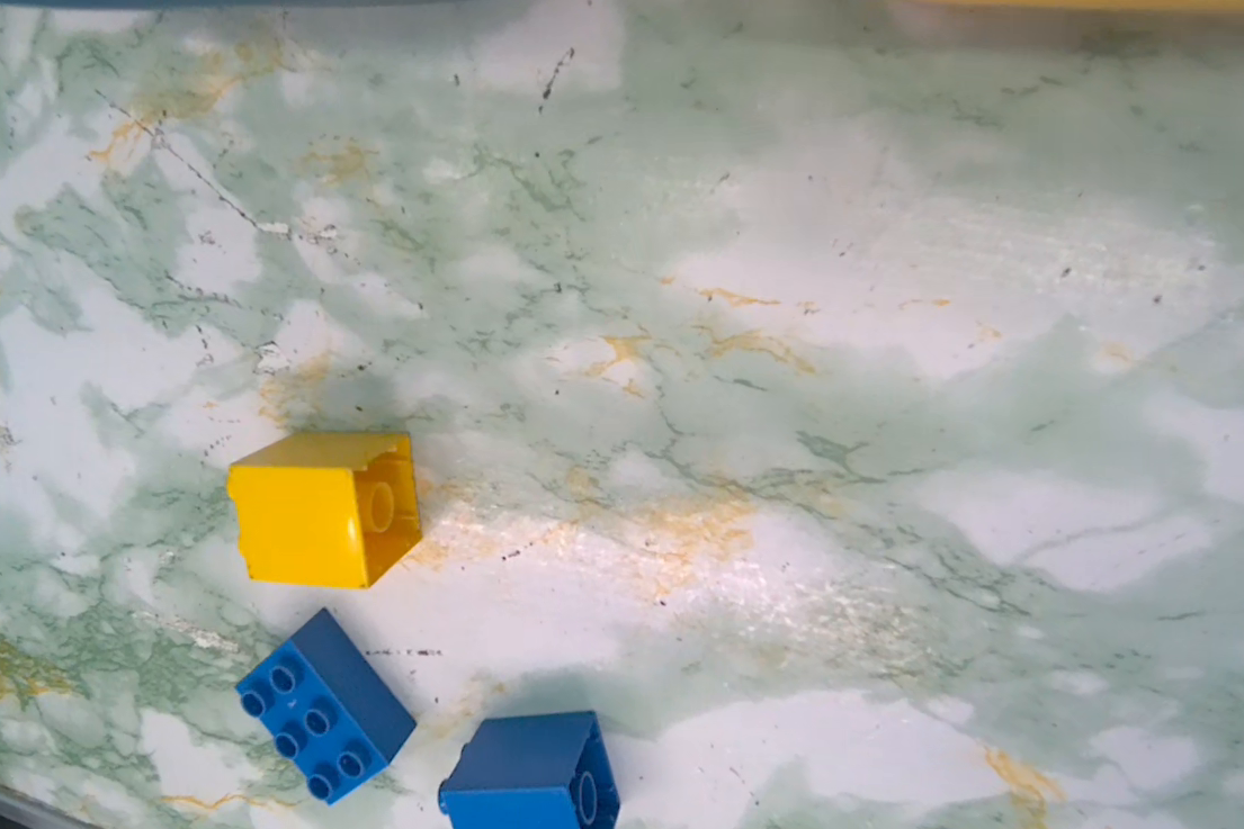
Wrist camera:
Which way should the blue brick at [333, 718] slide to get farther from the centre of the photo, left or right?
Left
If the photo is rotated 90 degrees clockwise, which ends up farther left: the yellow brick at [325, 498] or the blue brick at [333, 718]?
The blue brick
